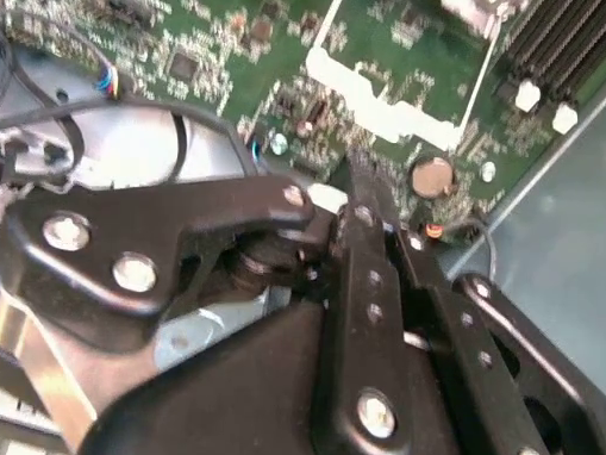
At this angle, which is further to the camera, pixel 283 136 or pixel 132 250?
pixel 283 136

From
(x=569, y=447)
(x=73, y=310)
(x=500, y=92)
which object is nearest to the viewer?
(x=73, y=310)

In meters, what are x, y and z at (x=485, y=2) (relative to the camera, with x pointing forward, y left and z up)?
(0.175, -0.070, 0.087)

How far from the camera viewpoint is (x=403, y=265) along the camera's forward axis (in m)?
0.114

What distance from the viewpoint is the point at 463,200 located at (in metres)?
0.233

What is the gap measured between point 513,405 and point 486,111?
0.527ft

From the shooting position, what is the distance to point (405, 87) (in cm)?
20.1

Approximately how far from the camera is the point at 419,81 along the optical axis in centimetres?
20.0

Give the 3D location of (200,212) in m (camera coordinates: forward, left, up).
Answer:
(0.091, 0.019, 0.003)

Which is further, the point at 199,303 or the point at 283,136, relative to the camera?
the point at 283,136

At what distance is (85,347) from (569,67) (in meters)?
0.206

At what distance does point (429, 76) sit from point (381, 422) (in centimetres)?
17.0

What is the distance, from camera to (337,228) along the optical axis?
0.115 meters

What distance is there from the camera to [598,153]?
0.613 feet

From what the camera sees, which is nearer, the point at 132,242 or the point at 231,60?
the point at 132,242

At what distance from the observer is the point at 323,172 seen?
0.749 ft

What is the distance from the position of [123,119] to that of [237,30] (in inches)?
3.07

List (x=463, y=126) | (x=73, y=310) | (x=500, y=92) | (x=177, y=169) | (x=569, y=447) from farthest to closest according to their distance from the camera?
(x=177, y=169), (x=463, y=126), (x=500, y=92), (x=569, y=447), (x=73, y=310)

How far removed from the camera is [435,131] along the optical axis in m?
0.165

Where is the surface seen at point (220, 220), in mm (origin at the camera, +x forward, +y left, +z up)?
(93, 16, 1)

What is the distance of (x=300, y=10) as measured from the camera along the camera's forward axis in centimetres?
18.6

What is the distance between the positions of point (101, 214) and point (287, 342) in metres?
0.036

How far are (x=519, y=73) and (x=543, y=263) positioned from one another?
3.40 inches
